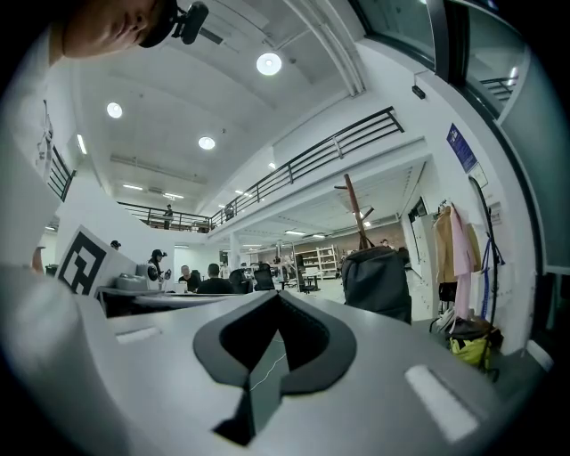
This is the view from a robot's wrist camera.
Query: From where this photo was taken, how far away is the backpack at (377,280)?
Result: 19.4 inches.
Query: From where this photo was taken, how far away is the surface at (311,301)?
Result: 3.5 inches.
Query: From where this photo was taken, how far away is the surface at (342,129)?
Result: 97.2 inches.
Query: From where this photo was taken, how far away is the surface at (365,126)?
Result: 84.1 inches.
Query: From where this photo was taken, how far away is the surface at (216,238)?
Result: 212.5 inches.
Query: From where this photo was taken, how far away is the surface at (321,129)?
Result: 114.1 inches.
